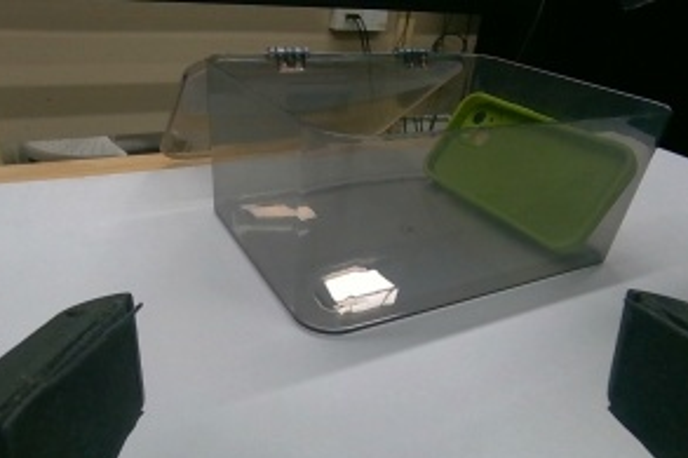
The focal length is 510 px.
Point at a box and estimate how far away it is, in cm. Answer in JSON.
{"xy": [428, 174], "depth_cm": 21.9}
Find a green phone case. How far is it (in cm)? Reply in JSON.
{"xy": [541, 172], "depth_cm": 25.4}
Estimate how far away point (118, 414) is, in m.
0.083
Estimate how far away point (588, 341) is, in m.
0.258
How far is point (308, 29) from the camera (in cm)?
139.5
